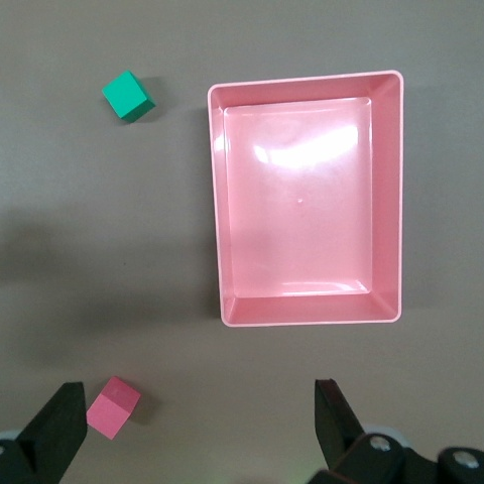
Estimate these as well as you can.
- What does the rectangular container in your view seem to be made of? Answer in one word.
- Plastic
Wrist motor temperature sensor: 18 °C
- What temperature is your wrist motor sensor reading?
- 18 °C
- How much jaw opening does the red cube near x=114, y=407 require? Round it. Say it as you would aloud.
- six centimetres
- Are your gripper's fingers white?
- No, the gripper's fingers are black.
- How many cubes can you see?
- I can see two cubes.
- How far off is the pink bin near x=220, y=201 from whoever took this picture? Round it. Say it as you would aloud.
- fifty-five centimetres
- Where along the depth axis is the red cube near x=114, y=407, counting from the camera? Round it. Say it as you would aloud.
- sixty-two centimetres
